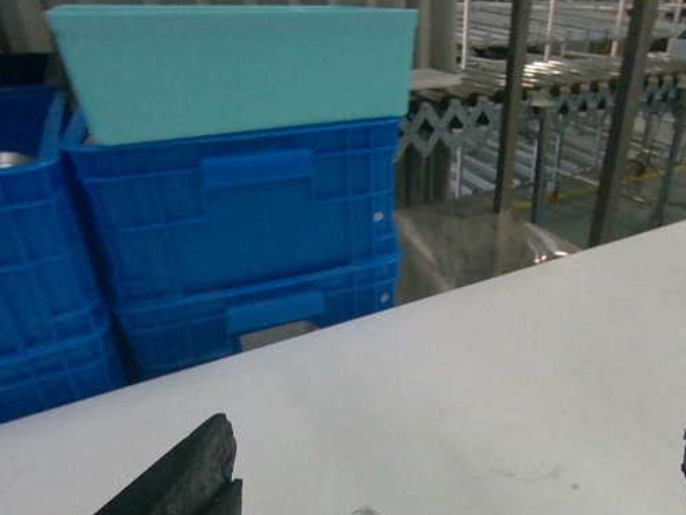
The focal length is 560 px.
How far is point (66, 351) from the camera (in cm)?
49.7
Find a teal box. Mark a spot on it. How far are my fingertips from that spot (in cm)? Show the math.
Where the fingertips would meet: pixel (466, 436), depth ≈ 10.0 cm
Teal box: pixel (236, 66), depth ≈ 48.1 cm
Forward = object depth - fingertip depth = 48.1 - 10.0 = 38.1 cm
Right of the fingertips ≈ -16.8 cm
Down from the fingertips ≈ -23.7 cm
Total distance = √(forward² + right² + down²) = √(38.1² + (-16.8)² + (-23.7)²) = 47.9 cm
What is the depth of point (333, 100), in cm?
53.7
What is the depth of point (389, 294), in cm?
68.3
